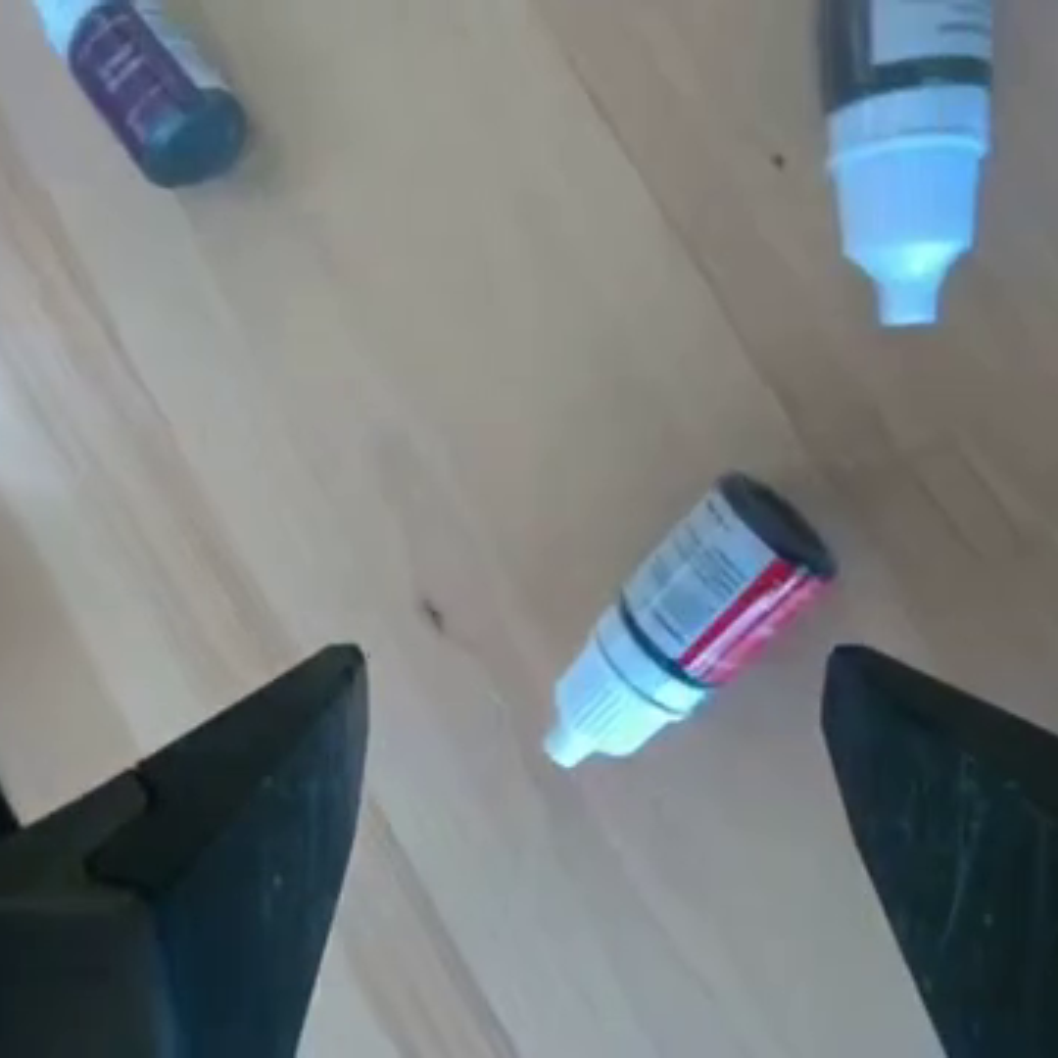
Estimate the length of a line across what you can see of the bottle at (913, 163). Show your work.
Actual span: about 1.6 cm
Edges: (830, 163), (980, 163)
Span in pixels = 980 - 830 = 150 px
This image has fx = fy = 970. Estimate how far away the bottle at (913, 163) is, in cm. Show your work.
Distance = focal length * actual span / span in pixels = 970 * 1.6 / 150 = 10.3 cm
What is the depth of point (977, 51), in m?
0.100
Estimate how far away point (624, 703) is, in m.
0.127
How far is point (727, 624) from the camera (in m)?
0.118
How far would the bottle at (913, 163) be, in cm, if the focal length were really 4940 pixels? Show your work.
Distance = focal length * actual span / span in pixels = 4940 * 1.6 / 150 = 52.7 cm
